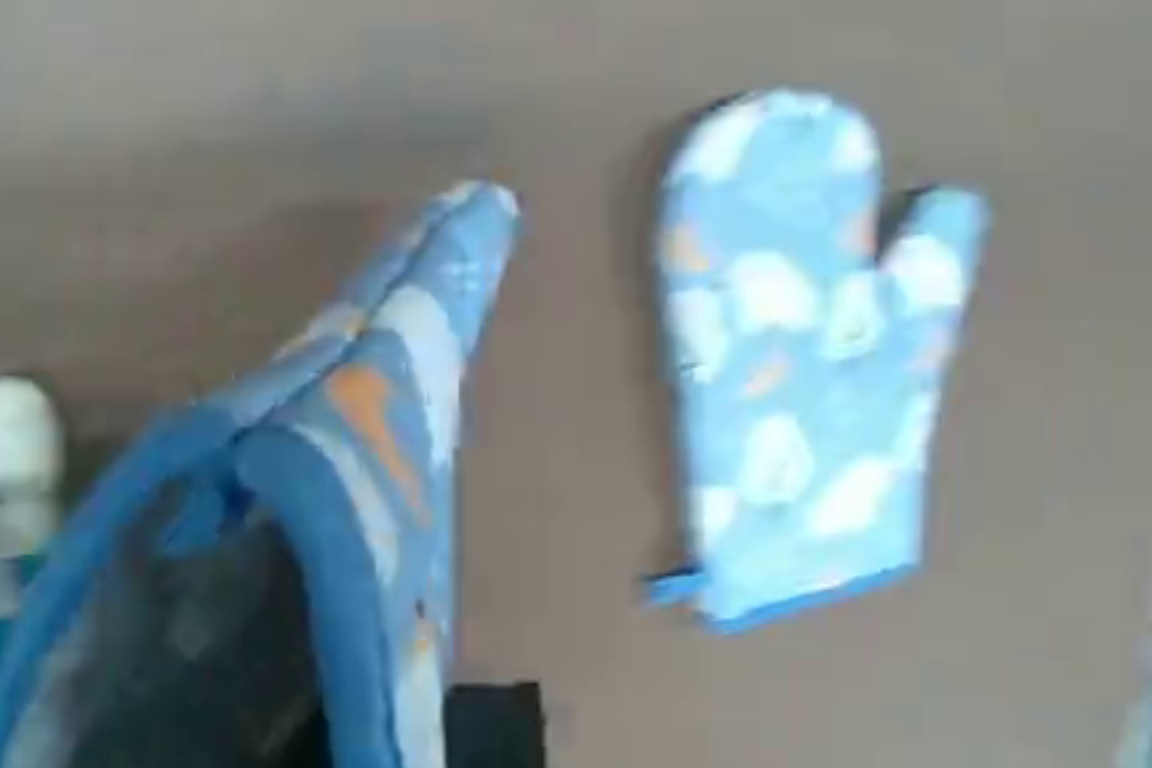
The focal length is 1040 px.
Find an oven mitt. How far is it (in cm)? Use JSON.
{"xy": [806, 337], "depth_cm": 48.4}
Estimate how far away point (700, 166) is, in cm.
43.4
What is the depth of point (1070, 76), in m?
0.506
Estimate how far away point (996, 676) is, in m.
0.629
